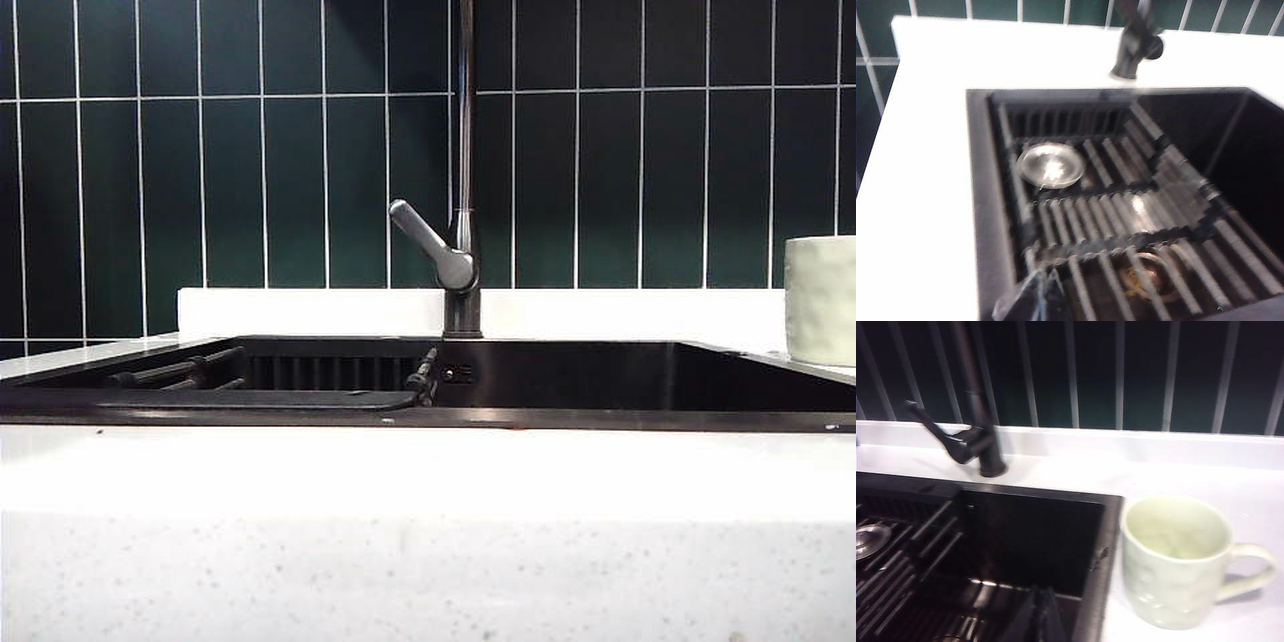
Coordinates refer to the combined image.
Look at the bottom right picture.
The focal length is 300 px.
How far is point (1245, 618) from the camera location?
27.9cm

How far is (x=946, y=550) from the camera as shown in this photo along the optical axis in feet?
1.569

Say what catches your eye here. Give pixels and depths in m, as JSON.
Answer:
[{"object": "sink", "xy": [1103, 522], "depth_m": 0.403}, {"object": "white desk", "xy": [1257, 495], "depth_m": 0.443}]

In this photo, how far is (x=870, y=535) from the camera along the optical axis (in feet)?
1.614

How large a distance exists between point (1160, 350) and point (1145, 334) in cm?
3.3

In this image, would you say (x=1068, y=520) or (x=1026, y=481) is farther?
(x=1026, y=481)

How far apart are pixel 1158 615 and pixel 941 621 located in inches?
16.04

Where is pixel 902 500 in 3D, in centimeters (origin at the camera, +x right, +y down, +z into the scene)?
(-27.2, 3.2, 48.5)

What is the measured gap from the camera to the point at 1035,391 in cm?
52.9

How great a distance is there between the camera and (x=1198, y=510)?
284 mm

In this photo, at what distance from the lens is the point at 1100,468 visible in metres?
0.533

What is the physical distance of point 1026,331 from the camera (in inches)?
18.95

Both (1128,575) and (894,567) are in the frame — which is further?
(894,567)

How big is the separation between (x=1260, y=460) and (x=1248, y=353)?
165mm

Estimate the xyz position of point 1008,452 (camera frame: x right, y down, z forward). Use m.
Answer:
(-0.128, -0.056, 0.594)

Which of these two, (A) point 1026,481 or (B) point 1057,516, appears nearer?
(B) point 1057,516

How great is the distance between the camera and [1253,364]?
438mm

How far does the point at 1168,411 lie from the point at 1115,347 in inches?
5.13
